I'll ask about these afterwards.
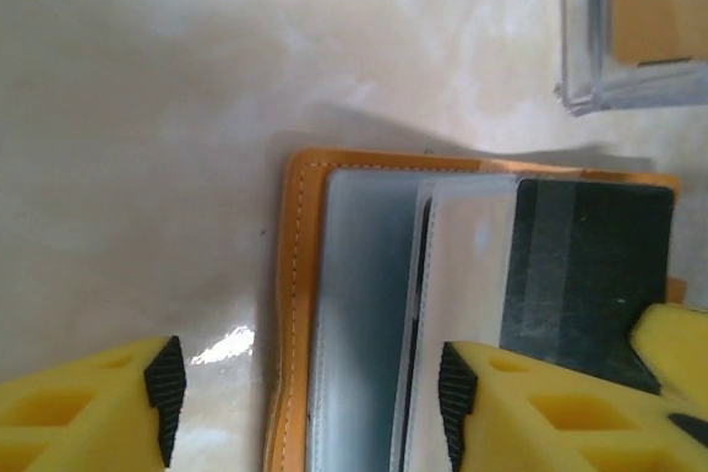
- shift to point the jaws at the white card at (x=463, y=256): Right: 37 mm; up: 5 mm
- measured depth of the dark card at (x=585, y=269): 141 mm
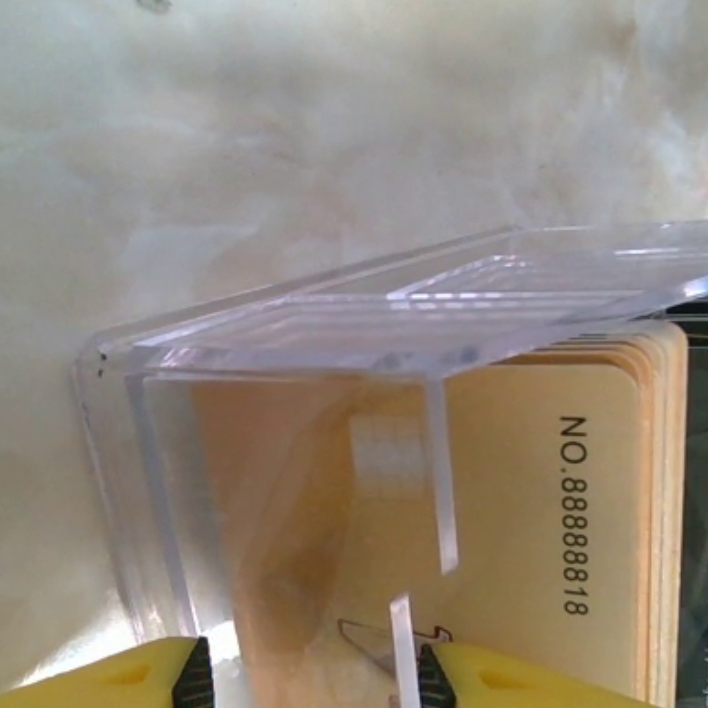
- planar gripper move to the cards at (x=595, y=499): Right: 30 mm; up: 30 mm
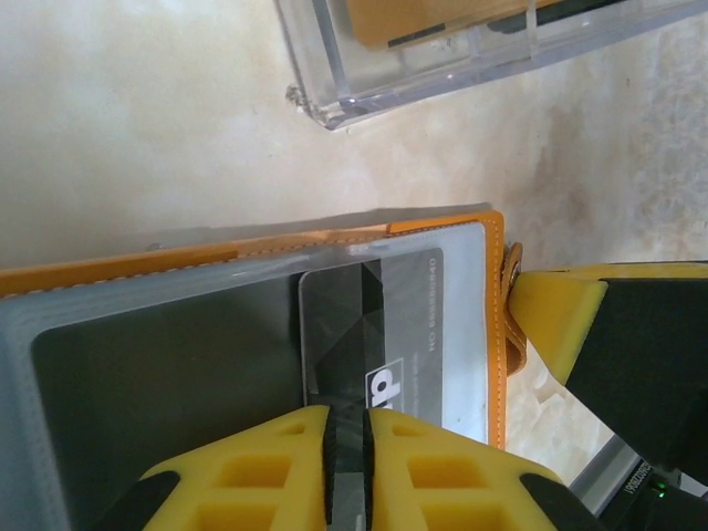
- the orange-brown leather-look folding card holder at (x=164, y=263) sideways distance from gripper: Left: 35 mm
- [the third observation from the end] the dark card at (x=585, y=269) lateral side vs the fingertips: Right
